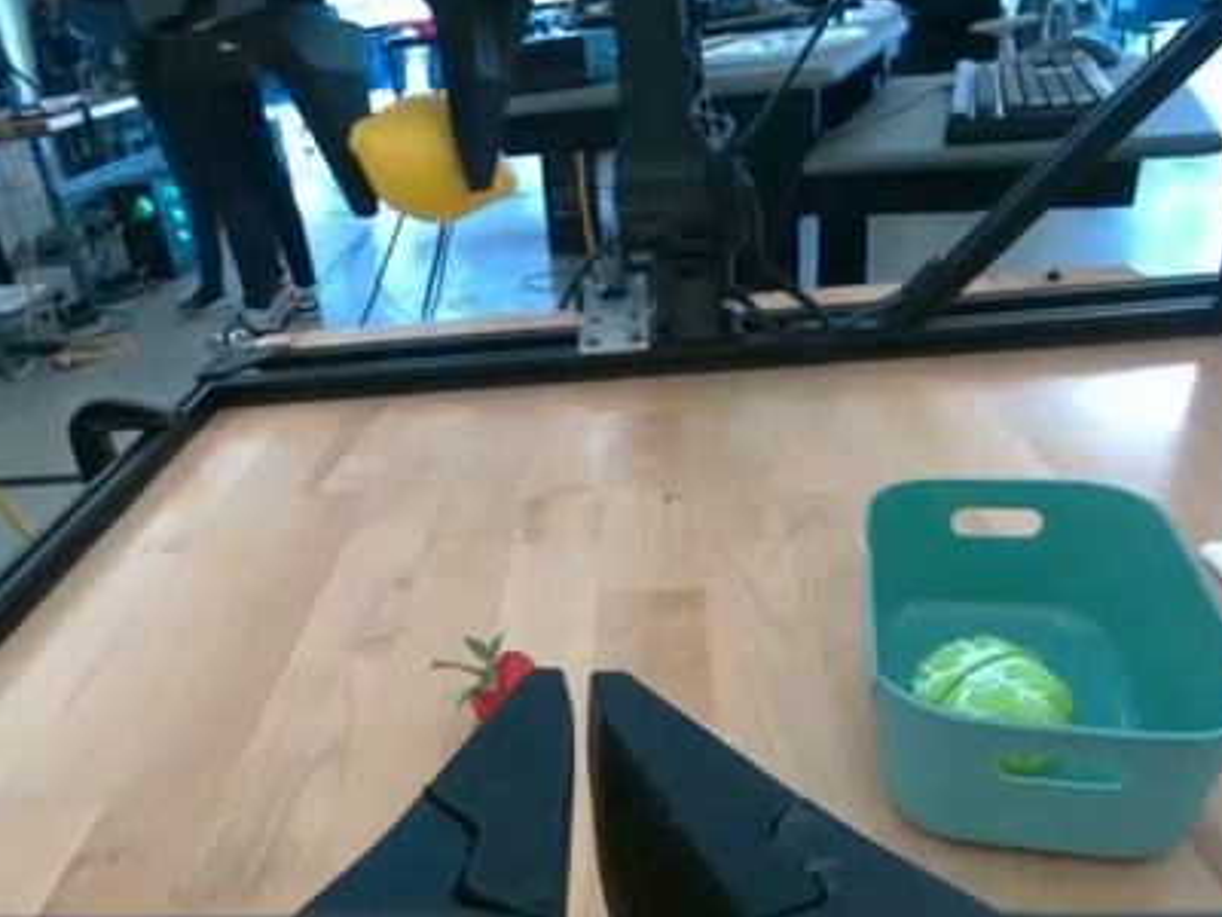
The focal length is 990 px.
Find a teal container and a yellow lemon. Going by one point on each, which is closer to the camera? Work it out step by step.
Teal container: at (1086, 588), depth ≈ 38.8 cm
Yellow lemon: at (401, 139), depth ≈ 33.4 cm
Depths: 33.4 < 38.8
Answer: yellow lemon
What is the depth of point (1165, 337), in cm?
64.4
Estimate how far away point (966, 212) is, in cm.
94.1
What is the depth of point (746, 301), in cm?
70.7
